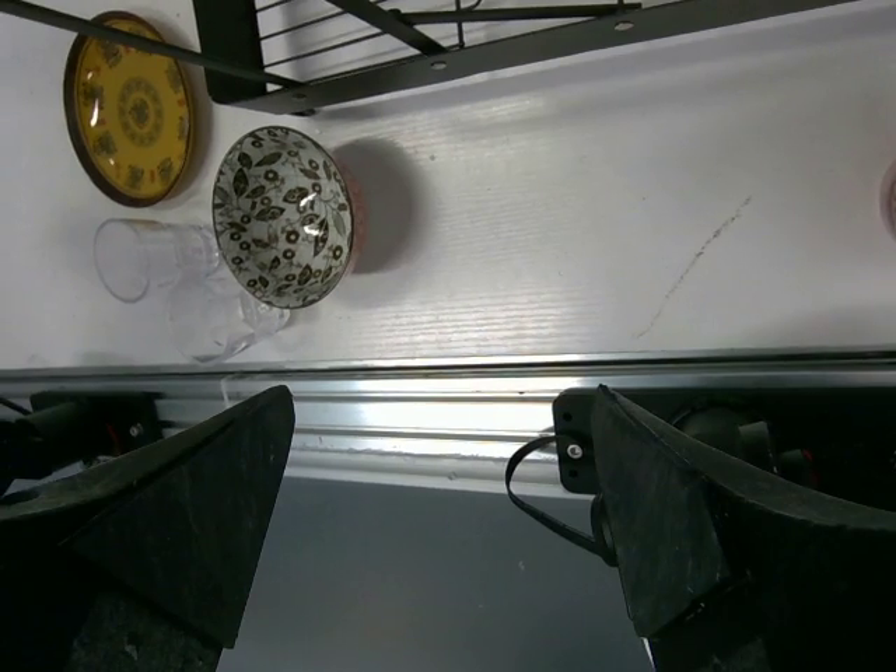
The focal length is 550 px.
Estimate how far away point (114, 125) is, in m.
0.47
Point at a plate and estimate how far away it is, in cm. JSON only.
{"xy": [129, 112], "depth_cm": 46.3}
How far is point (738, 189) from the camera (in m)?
0.30
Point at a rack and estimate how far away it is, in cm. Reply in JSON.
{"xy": [231, 38], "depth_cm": 36.1}
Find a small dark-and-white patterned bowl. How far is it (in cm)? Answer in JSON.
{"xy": [284, 213], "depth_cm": 40.5}
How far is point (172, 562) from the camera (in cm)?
9.0
